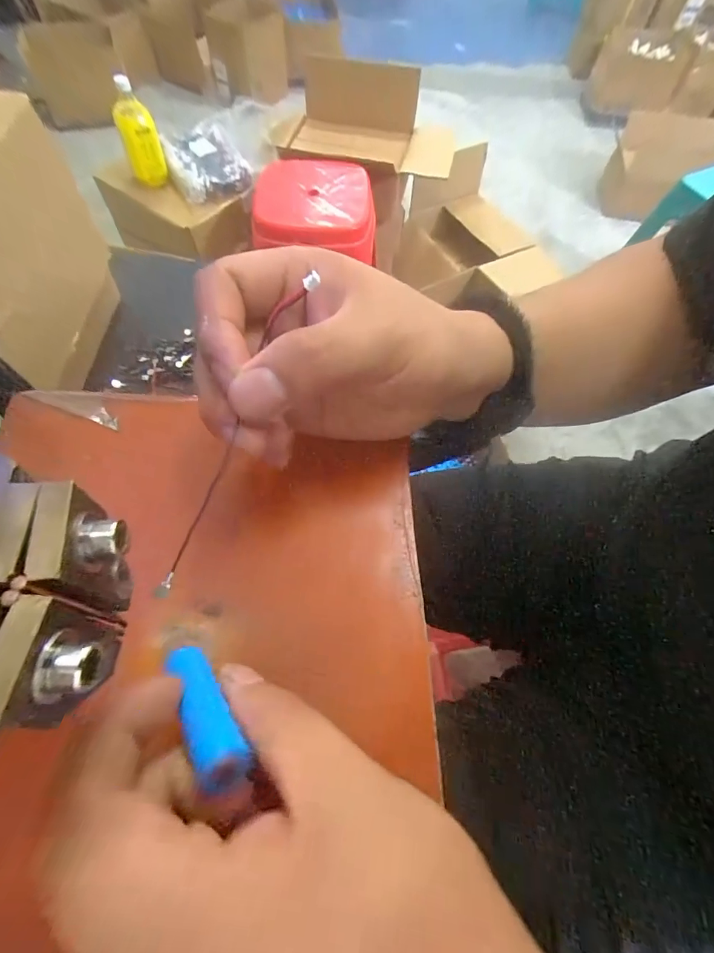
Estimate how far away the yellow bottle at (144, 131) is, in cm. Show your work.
Opposite edges: (116, 73), (158, 187)
True size ≈ 28.9 cm
Size in pixels = √((158 - 116)² + (187 - 73)²) = 121 px
Focal length ≈ 420 px
Depth = focal length × true size / size in pixels = 420 × 28.9 / 121 = 100.3 cm
